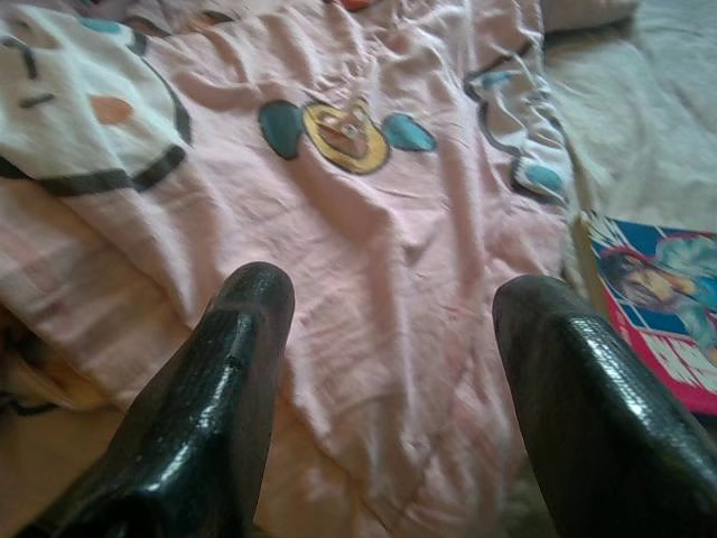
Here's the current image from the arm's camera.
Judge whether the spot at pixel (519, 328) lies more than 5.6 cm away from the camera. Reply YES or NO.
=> YES
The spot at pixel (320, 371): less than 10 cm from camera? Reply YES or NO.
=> NO
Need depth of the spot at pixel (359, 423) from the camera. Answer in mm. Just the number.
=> 237
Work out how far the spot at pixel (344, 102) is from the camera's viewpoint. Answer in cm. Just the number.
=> 36.3
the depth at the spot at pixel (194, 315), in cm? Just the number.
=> 23.2
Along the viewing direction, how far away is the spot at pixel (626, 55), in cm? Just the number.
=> 56.6
